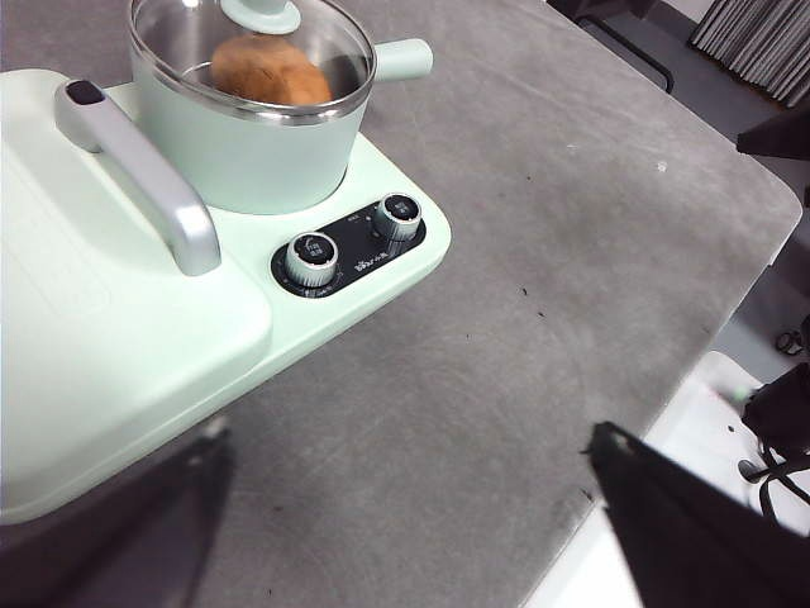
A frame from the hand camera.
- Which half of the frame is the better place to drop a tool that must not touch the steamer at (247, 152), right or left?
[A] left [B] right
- B
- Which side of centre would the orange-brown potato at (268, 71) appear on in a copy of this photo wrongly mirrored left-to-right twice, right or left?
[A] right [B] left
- B
